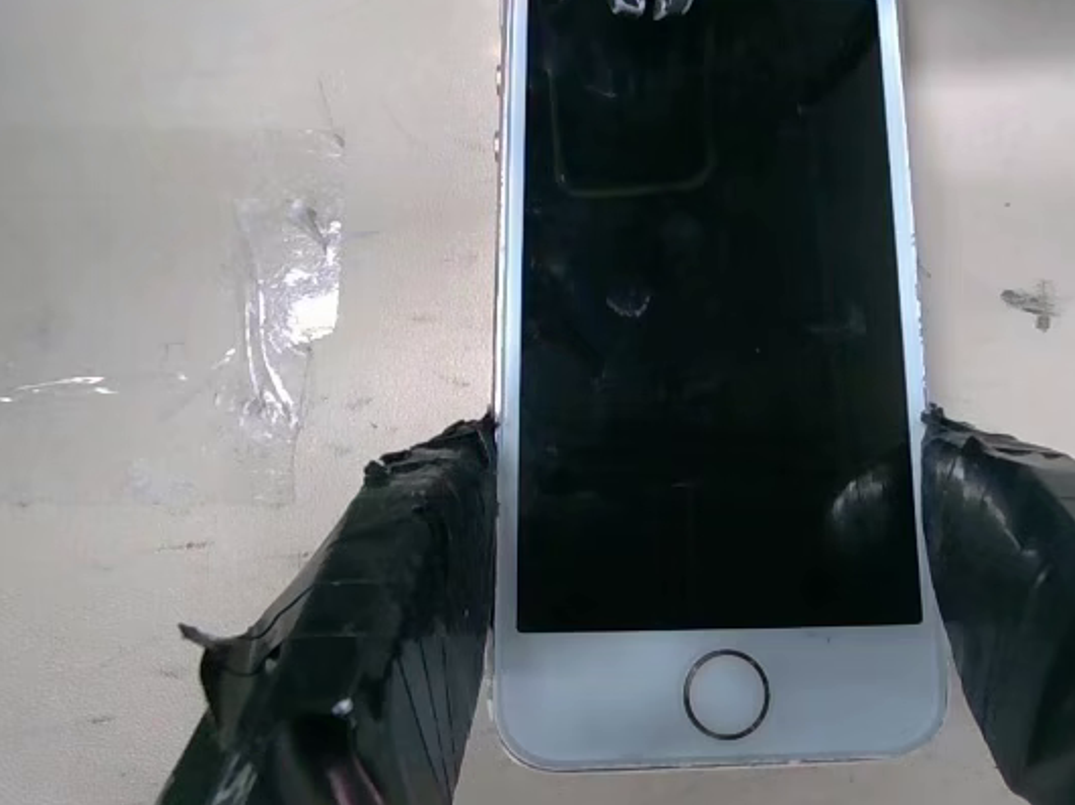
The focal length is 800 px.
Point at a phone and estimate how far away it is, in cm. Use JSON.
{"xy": [700, 313], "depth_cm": 10.2}
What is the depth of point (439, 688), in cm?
7.0
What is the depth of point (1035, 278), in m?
0.121
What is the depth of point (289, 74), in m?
0.120
